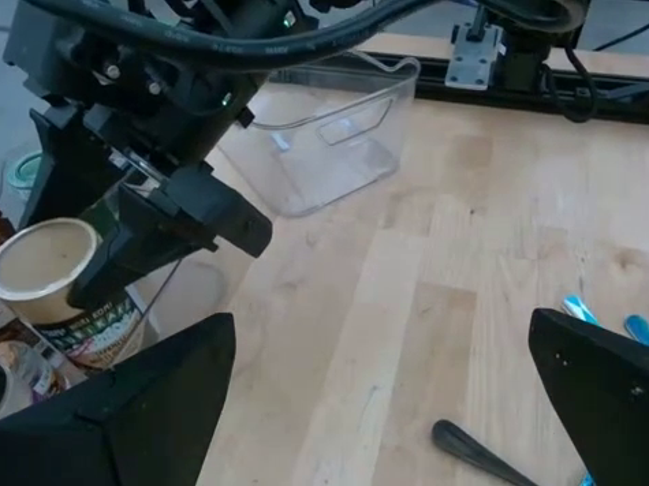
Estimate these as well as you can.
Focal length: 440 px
Camera distance of pixel (648, 291), in cm?
Answer: about 33.5 cm
Camera distance of pixel (193, 201), in cm?
Answer: about 19.3 cm
Camera distance of pixel (478, 462), in cm?
Answer: about 26.0 cm
